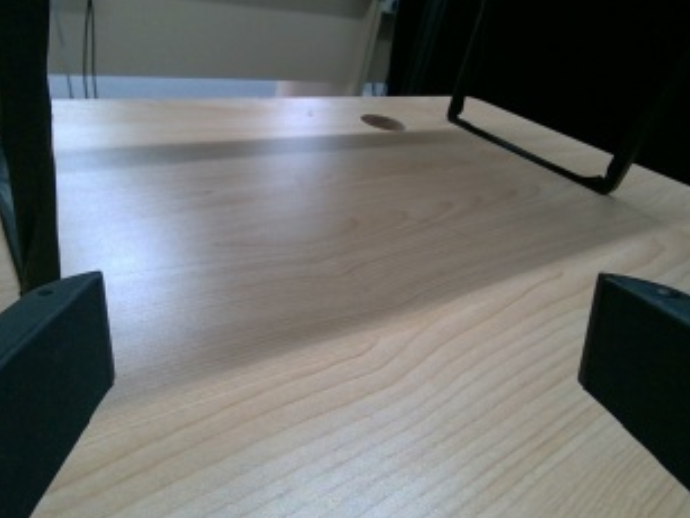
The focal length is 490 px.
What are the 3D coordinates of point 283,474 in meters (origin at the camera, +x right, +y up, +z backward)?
(-0.020, -0.068, -0.153)

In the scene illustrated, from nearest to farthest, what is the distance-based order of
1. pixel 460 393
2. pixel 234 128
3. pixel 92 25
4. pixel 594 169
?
1. pixel 460 393
2. pixel 234 128
3. pixel 594 169
4. pixel 92 25

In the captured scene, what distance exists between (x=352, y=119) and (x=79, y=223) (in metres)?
0.313

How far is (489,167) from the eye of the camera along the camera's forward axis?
44.6 centimetres

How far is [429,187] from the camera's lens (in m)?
0.377

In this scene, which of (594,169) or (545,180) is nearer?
(545,180)

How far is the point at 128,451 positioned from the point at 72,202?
16.8 cm

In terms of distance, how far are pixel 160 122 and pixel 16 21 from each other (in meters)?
0.265

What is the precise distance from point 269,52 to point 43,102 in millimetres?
1585

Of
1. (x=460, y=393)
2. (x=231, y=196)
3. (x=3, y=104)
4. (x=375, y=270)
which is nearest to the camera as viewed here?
(x=3, y=104)

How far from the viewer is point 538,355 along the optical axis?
23.3cm

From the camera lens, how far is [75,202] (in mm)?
259

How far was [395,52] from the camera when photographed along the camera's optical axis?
5.574 ft

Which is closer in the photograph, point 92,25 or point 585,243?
point 585,243

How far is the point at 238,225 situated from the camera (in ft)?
0.901

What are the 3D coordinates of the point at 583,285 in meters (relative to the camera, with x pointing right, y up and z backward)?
(0.138, -0.016, -0.297)

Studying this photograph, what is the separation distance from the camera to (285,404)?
0.176 m

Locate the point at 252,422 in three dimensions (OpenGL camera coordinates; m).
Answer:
(-0.032, -0.056, -0.166)

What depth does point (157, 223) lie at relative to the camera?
0.849 feet

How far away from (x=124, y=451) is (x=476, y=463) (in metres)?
0.118

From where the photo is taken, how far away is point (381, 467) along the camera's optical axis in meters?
0.163

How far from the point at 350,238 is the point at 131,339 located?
0.141 metres

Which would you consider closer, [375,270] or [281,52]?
[375,270]
